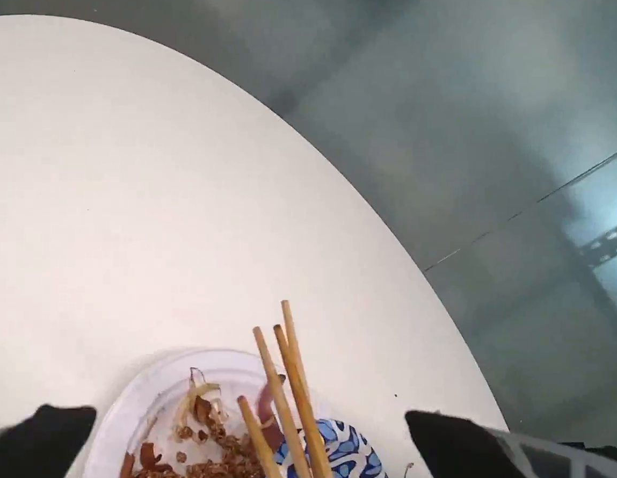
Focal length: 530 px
Looking at the surface at x=174, y=65 and the surface at x=567, y=167, what sits nearer the lens is the surface at x=174, y=65.
The distance between the camera and the surface at x=465, y=173 comes out to 98 centimetres.
Between the surface at x=182, y=237 and the surface at x=33, y=474, the one that lies farther from the camera is the surface at x=182, y=237.
Taking depth into account, the surface at x=347, y=131 and the surface at x=182, y=237 are 57 centimetres apart.
Judging by eye, the surface at x=30, y=38 is 40 centimetres from the camera.
The distance separating the surface at x=33, y=474 and the surface at x=174, y=65 is roughly 57 centimetres.
The distance from the camera to the surface at x=347, y=131 is 93 centimetres.
